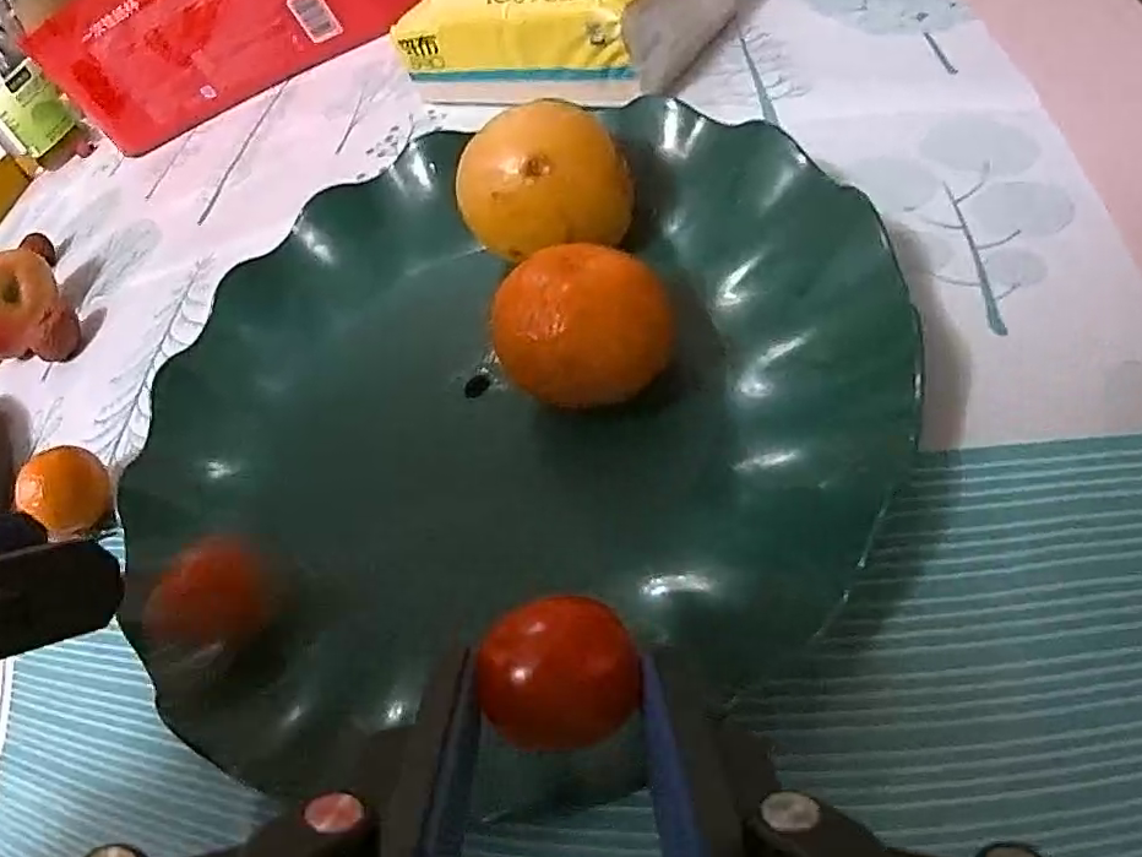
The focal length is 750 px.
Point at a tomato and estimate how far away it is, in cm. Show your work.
Position in the image: (556, 673)
Endpoints: (558, 596), (558, 749)
Size in pixels = 749 - 596 = 153 px
True size ≈ 2.5 cm
Depth = focal length * true size / size in pixels = 750 * 2.5 / 153 = 12.3 cm
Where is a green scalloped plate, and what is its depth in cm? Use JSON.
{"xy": [340, 419], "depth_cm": 23.1}
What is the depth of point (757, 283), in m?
0.201
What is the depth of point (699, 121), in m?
0.225
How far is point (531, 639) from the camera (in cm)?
11.6
